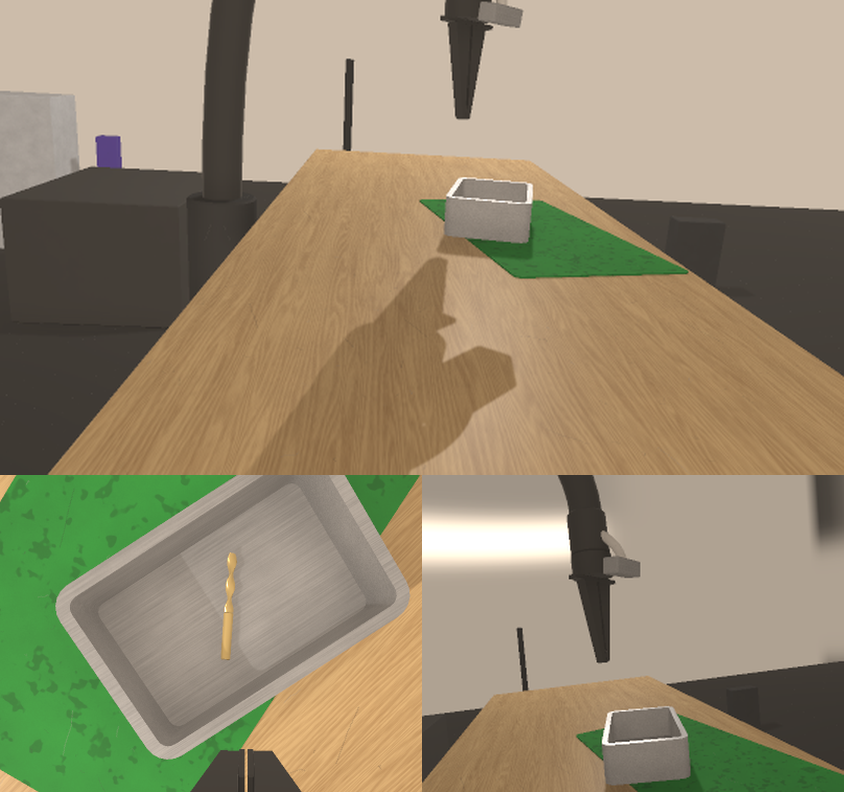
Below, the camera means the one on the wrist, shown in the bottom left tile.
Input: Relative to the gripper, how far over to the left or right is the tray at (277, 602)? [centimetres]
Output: 2.0 right
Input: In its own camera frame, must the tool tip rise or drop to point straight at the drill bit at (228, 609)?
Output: up
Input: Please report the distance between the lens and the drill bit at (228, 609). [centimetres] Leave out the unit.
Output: 25.1
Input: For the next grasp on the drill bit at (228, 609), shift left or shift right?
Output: left
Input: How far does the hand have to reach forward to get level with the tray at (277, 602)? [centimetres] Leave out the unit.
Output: 14.0
